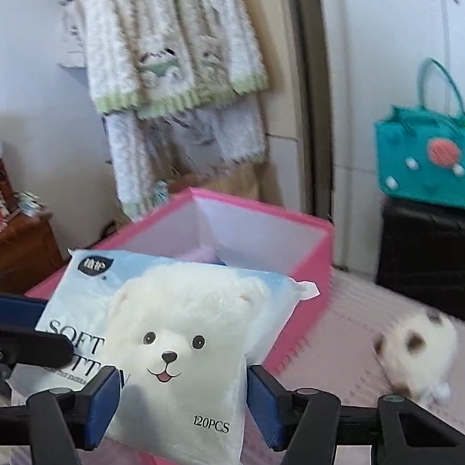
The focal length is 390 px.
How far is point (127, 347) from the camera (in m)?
0.182
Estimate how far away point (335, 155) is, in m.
1.055
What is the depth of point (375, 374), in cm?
34.1
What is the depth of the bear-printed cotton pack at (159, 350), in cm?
18.2
